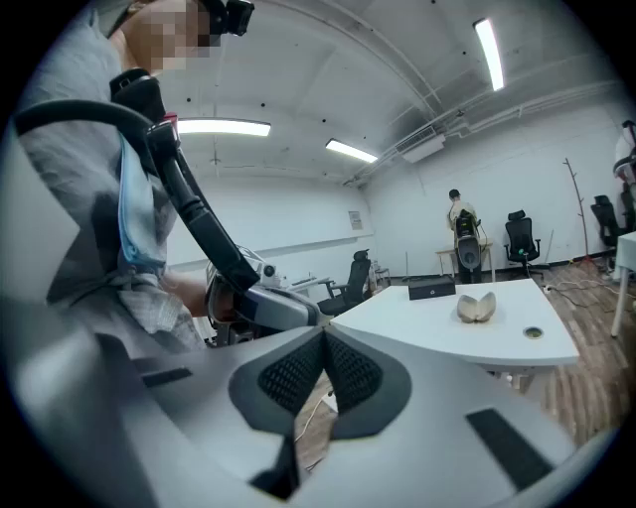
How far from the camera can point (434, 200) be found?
9.347ft

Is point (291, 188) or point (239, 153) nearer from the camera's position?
point (239, 153)

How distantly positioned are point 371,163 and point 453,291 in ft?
11.329

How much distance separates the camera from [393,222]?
3.826m

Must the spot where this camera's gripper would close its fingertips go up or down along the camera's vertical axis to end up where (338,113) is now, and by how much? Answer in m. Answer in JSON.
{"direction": "up", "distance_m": 2.341}

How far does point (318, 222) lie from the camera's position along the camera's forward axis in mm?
3411

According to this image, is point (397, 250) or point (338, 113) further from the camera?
point (397, 250)

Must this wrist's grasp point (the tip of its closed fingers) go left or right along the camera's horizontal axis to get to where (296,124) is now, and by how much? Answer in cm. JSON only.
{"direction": "left", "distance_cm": 43.5}

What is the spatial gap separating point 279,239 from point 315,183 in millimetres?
1709

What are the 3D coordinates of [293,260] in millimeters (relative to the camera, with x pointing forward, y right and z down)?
(3029, -608, 186)

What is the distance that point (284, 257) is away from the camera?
294.1 centimetres

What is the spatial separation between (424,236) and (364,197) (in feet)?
6.938

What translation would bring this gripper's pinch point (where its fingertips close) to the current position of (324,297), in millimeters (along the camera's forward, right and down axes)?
(3135, 31, 964)

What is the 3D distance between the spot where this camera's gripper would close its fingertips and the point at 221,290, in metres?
0.131

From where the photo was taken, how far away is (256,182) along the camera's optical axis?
2.756 m

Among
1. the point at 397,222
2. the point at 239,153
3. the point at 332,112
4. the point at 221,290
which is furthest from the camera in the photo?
the point at 397,222

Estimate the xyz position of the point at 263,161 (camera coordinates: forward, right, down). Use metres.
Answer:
(2.629, -1.192, -1.809)

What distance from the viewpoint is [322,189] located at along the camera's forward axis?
3590 mm

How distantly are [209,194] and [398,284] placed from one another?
14.910 ft

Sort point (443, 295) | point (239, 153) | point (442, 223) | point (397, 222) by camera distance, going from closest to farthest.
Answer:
point (443, 295)
point (239, 153)
point (442, 223)
point (397, 222)

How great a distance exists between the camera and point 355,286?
6.363 ft

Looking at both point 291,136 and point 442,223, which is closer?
point 291,136

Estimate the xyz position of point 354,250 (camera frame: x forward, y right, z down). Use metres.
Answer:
(3.910, 0.815, -0.022)

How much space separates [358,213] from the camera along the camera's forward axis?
4137mm

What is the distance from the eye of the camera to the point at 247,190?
8.690 ft

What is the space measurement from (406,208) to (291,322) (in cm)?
409.9

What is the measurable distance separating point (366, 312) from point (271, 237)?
2489 mm
